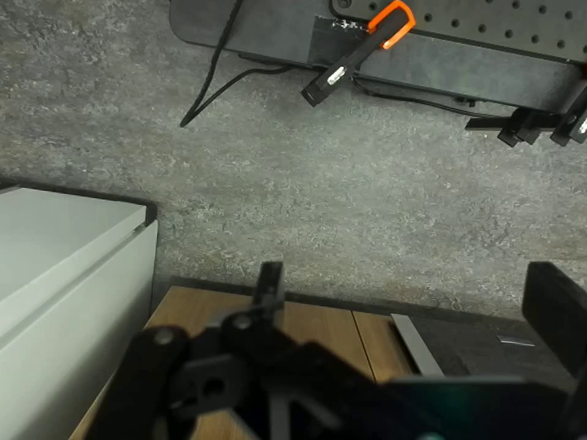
Please report the distance between the lens and point (584, 296). I need it in cm. Digits only.
Answer:
12.5
So how far away from us is point (29, 96) in this picture, in cm? Digits only.
Answer:
113.9
Which is further off, point (10, 167) or point (95, 277)?
Answer:
point (10, 167)
Let me know the depth of point (274, 85). I need it in cm. Digits only.
Answer:
114.2
For this image, determine the depth of point (22, 26). I need it in cm. Digits only.
Answer:
110.1
Estimate how far from the lens point (330, 156) is. I need it in cm. Digits only.
Answer:
118.6
